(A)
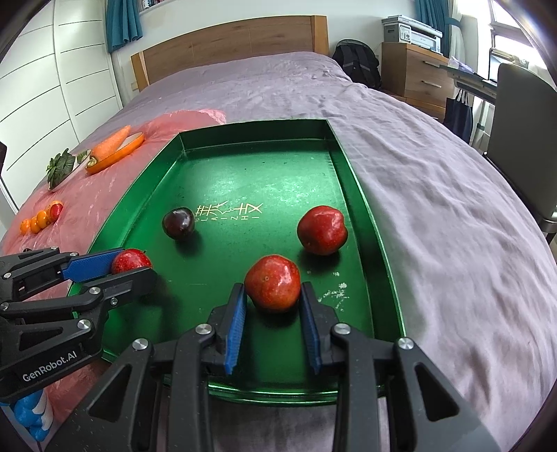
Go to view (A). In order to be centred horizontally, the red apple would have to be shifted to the right.
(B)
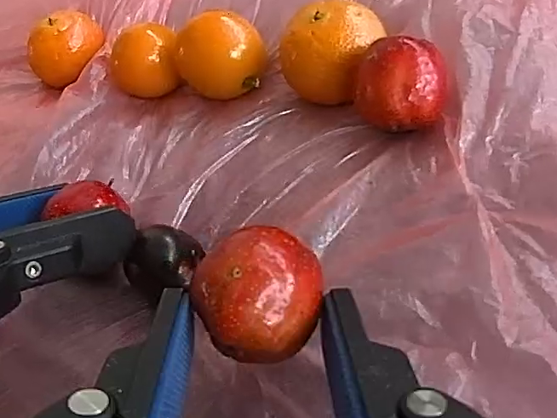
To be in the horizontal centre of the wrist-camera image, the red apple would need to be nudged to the left.
